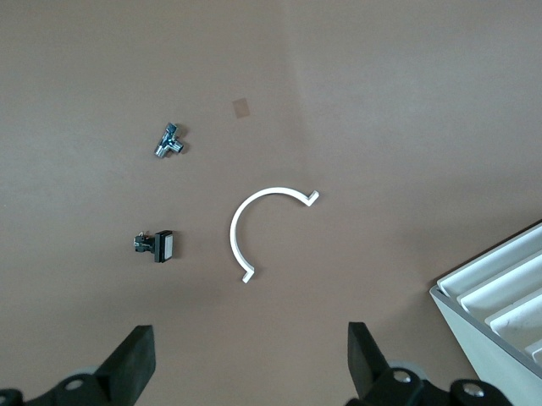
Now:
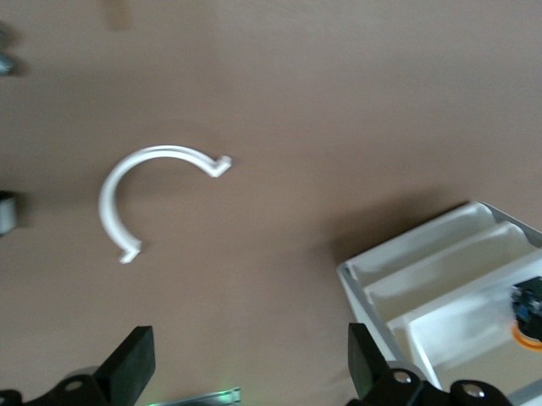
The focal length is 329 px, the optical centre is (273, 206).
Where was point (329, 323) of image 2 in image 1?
[436, 356]
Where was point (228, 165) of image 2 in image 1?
[317, 195]
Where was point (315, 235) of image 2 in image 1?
[401, 256]
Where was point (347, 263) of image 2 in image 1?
[437, 284]
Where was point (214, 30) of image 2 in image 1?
[300, 106]
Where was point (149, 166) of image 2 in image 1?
[261, 204]
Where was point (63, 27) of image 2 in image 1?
[210, 121]
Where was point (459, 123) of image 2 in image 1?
[513, 142]
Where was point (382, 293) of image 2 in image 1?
[478, 300]
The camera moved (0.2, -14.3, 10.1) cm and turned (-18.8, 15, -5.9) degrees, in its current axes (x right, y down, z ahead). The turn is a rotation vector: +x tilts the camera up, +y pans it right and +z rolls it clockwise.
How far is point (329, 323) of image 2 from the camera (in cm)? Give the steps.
Match in image 1: (436, 356)
Lens distortion: small
Without the rotation = (436, 356) rotated by (18.8, -15, 5.9) degrees = (321, 241)
Disparity in y = 241 - 323 = -82 px
Pixels from centre = 241 - 206 = 35 px
Depth = (focal length · move down - pixels from centre · move ahead) / disparity = (329 · (-14.3) - 35 · 10.1) / (-82) = (-4704.7 - 353.5) / (-82) = -5058.2 / (-82) = 61.7 cm
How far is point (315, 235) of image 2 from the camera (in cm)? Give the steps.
Match in image 1: (401, 256)
Lens distortion: small
Without the rotation = (401, 256) rotated by (18.8, -15, 5.9) degrees = (309, 155)
Disparity in y = 155 - 235 = -80 px
Pixels from centre = 155 - 206 = -51 px
Depth = (focal length · move down - pixels from centre · move ahead) / disparity = (329 · (-14.3) - (-51) · 10.1) / (-80) = (-4704.7 - (-515.1)) / (-80) = -4189.6 / (-80) = 52.4 cm
